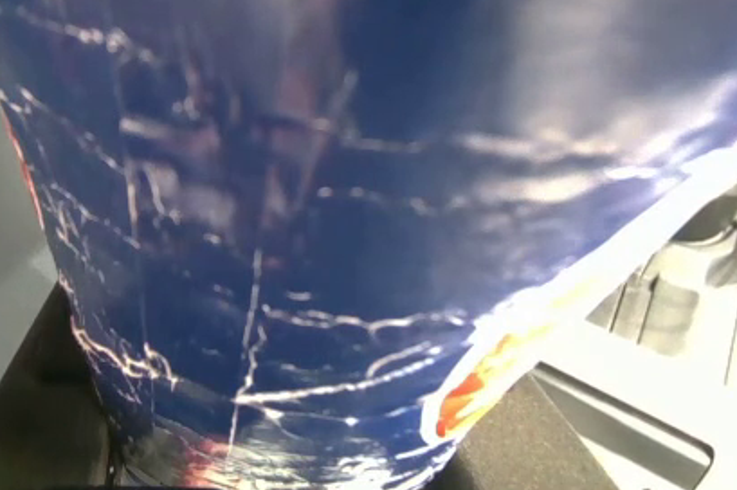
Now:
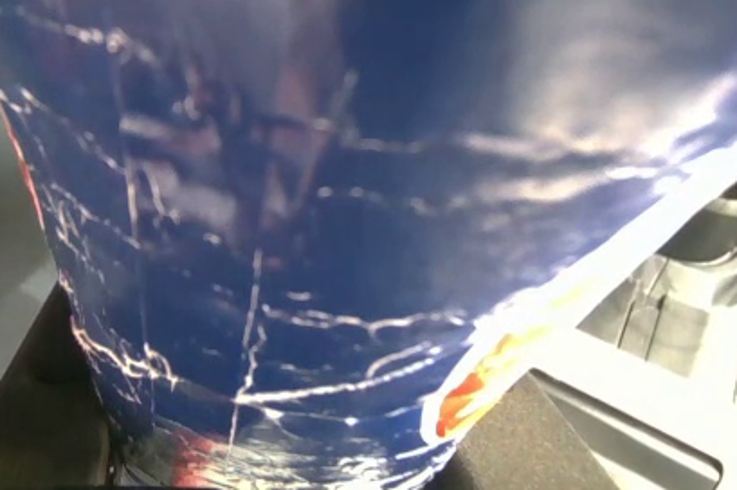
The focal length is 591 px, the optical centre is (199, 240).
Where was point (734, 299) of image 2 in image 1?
[725, 279]
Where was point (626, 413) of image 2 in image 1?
[618, 398]
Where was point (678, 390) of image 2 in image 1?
[669, 372]
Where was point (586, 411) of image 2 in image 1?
[578, 397]
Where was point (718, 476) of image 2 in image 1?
[708, 461]
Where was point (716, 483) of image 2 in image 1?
[706, 468]
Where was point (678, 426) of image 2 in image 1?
[670, 410]
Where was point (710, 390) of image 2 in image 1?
[702, 372]
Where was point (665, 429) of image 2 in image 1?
[657, 414]
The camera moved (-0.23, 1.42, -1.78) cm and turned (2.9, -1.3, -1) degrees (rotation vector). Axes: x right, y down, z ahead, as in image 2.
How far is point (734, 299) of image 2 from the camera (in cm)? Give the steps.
Match in image 1: (725, 279)
Lens distortion: too large to triangulate
Depth ≈ 47.3 cm
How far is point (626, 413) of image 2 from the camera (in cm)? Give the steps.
Match in image 1: (618, 398)
Lens distortion: small
With the camera's turn undone = (618, 398) rotated by (-2.9, 1.3, 1) degrees = (642, 441)
Shift in y = 441 - 413 = 28 px
Pixels from centre = 441 - 240 = 201 px
Depth = (focal length * move down - pixels from centre * move ahead) / shift = (591 * 1.42 - 201 * (-1.78)) / 28 = (839.22 - (-357.78)) / 28 = 1197 / 28 = 42.8 cm
